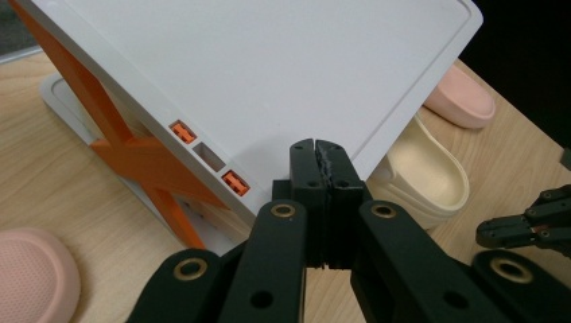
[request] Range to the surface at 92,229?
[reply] Around 23.2 cm.
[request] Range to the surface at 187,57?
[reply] Around 12.1 cm.
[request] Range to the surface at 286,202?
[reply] Around 7.5 cm.
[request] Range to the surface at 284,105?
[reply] Around 12.5 cm.
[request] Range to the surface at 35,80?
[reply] Around 27.5 cm.
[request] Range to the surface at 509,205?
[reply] Around 38.2 cm.
